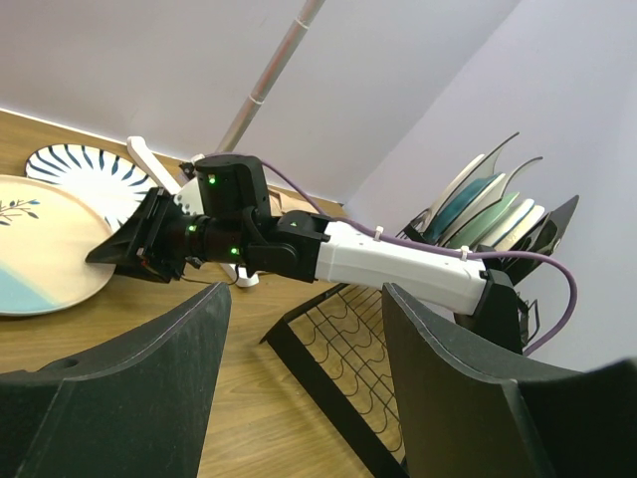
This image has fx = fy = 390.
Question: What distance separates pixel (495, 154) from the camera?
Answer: 625 mm

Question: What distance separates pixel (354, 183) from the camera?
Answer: 1175 mm

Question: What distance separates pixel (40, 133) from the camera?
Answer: 628 mm

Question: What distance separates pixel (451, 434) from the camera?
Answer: 72 mm

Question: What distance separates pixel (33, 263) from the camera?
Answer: 455 mm

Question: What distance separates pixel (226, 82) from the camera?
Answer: 757 mm

